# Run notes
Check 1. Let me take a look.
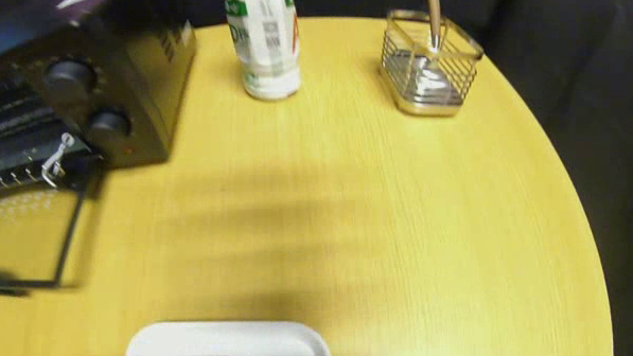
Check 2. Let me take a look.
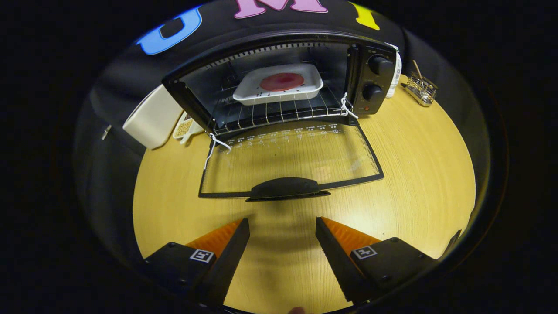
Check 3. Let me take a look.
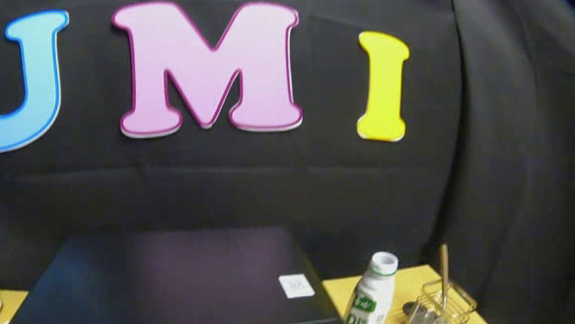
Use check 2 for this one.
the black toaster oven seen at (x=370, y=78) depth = 0.151 metres
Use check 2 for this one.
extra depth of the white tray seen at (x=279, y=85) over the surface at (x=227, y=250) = 0.137 metres
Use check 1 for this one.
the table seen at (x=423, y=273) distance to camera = 0.257 metres
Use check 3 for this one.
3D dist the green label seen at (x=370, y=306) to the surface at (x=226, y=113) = 0.509 metres
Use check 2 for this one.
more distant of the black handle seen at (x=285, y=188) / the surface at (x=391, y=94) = the surface at (x=391, y=94)
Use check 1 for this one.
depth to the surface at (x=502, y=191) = 0.305 metres
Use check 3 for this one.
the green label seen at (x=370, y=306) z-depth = 0.351 metres
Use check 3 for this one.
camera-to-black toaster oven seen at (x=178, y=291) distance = 0.278 metres
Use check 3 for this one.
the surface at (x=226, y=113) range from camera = 0.677 metres
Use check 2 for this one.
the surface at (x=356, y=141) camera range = 0.241 metres
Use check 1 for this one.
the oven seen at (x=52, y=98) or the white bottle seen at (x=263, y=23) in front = the oven
